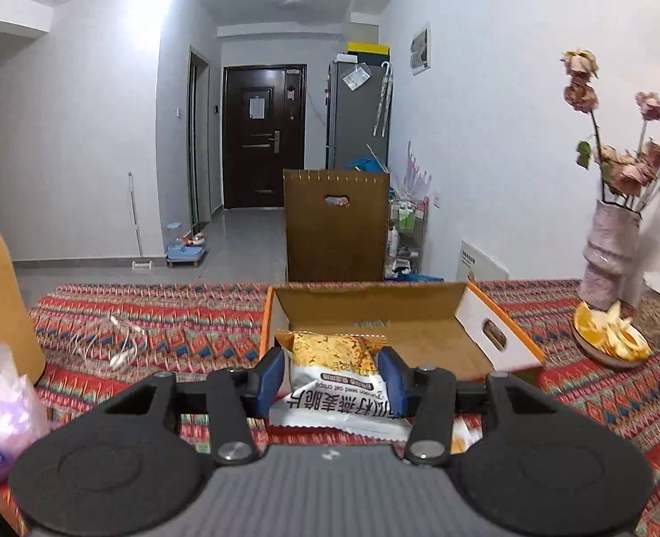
From where the camera sits, does the point at column 521, row 35 lie nearer than the point at column 140, row 145?
(A) Yes
(B) No
Answer:
A
Determine the distance from the point at column 122, row 145 to the point at column 382, row 173.
(A) 3.4 m
(B) 2.2 m
Answer:
B
camera-to-point at column 122, row 145 minus camera-to-point at column 382, row 173?
(A) 1.0 m
(B) 0.7 m
Answer:
A
The point at column 586, row 184 is how far from the camera?
(A) 0.4 m
(B) 1.3 m
(C) 0.2 m
(D) 0.7 m
Answer:
D
For the point at column 324, row 11 and the point at column 268, row 73, which is farther from the camera?
(A) the point at column 324, row 11
(B) the point at column 268, row 73
Answer:
B
The point at column 140, row 145 is how far from the point at column 521, row 35?
(A) 1.8 m
(B) 2.6 m
(C) 1.2 m
Answer:
B
